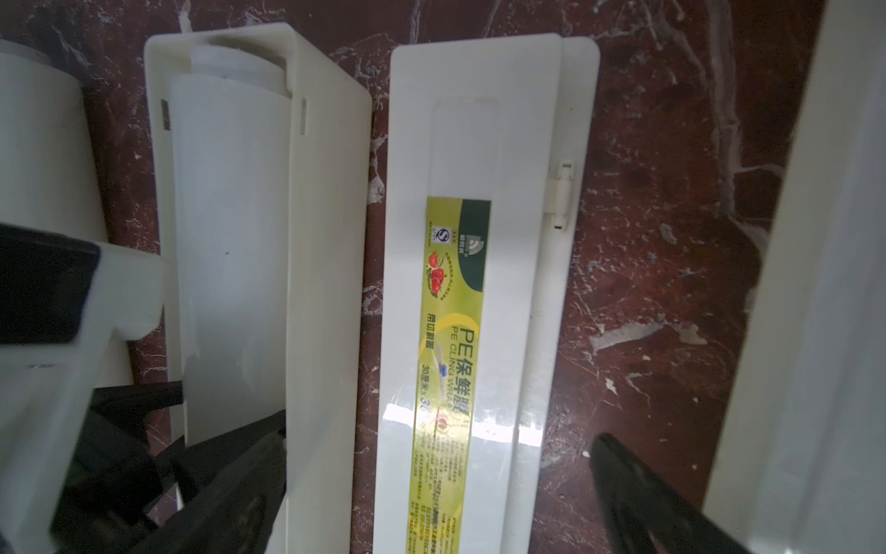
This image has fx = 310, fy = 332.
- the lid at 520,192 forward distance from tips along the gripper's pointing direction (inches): 2.9
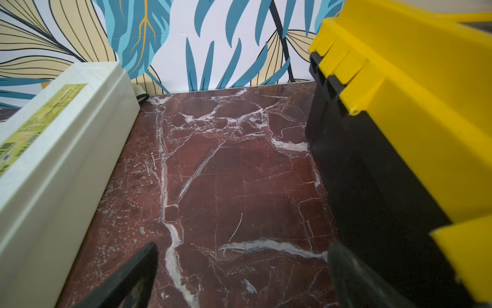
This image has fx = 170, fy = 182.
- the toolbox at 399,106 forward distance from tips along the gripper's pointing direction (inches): 1.5
